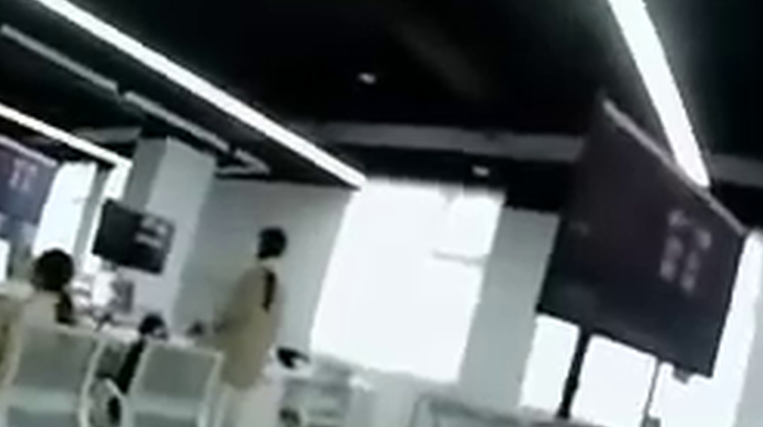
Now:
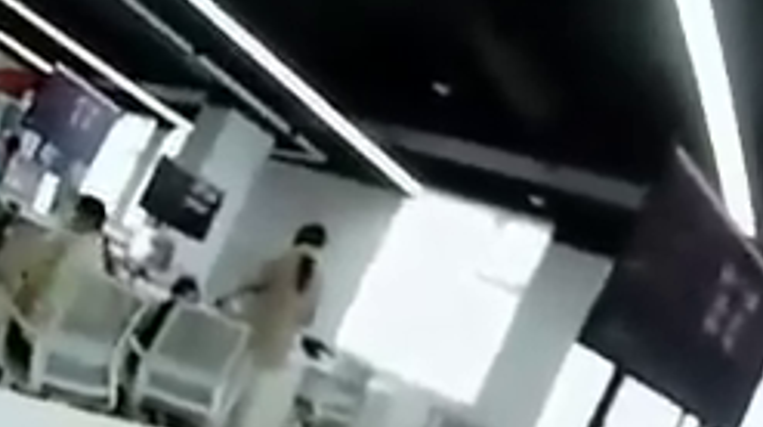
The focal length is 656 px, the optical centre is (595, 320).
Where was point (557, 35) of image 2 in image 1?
[474, 6]
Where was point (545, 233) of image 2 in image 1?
[496, 201]
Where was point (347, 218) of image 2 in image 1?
[300, 221]
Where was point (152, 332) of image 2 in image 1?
[128, 375]
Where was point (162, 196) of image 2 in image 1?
[112, 238]
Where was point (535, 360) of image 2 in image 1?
[508, 329]
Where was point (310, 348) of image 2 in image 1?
[286, 358]
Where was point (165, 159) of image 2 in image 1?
[110, 201]
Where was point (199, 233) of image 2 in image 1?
[155, 267]
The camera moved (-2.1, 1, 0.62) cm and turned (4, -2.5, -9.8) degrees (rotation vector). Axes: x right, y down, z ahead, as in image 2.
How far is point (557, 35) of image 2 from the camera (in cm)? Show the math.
In image 1: (474, 6)
Lens distortion: too large to triangulate
Depth ≈ 292.2 cm
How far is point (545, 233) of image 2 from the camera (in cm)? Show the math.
In image 1: (496, 201)
Lens distortion: small
With the camera's turn undone = (496, 201) rotated by (-4, 2.5, 9.8) degrees = (543, 236)
Parallax in y = 236 - 233 = 3 px, too small to triangulate
Depth ≈ 567.7 cm
